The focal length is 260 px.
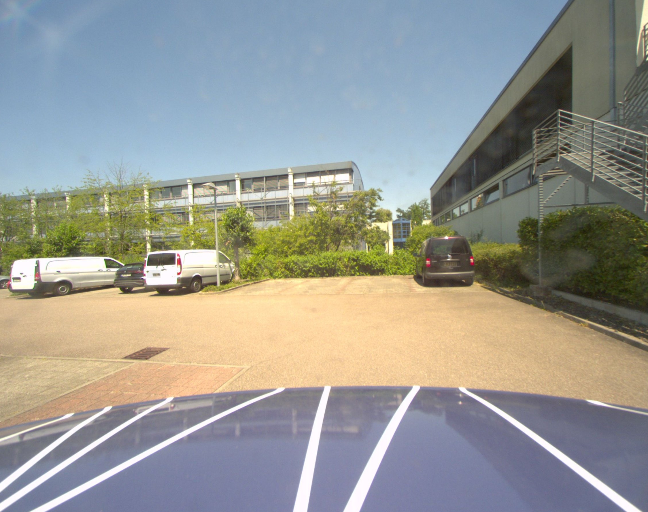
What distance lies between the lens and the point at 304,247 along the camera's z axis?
15499 millimetres

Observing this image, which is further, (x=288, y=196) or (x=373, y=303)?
(x=288, y=196)

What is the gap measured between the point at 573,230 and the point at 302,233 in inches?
495

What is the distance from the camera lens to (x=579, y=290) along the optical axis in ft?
17.2

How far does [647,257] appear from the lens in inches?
155

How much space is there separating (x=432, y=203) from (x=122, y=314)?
36117mm

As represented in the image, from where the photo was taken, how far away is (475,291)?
9.08m

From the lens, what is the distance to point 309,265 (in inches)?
581

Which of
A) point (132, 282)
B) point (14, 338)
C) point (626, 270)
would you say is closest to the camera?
point (626, 270)

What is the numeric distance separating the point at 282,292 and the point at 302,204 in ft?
56.7

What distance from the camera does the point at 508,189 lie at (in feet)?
45.3

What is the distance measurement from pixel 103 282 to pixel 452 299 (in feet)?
57.8

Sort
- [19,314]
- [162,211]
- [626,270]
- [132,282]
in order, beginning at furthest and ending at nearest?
[162,211], [132,282], [19,314], [626,270]

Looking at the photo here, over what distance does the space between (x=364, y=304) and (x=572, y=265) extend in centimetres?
488

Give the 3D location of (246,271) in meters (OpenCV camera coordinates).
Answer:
(-4.69, 0.92, 15.95)

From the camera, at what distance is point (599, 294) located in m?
4.77

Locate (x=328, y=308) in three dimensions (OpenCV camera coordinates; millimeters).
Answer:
(125, 1541, 7646)

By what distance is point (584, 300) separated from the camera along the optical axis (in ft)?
16.7

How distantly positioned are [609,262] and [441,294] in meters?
4.58

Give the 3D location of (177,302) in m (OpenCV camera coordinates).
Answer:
(-5.50, 1.76, 9.93)

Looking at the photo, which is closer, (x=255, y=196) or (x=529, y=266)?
(x=529, y=266)

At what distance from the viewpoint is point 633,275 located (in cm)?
410

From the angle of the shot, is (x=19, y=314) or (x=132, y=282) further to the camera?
(x=132, y=282)
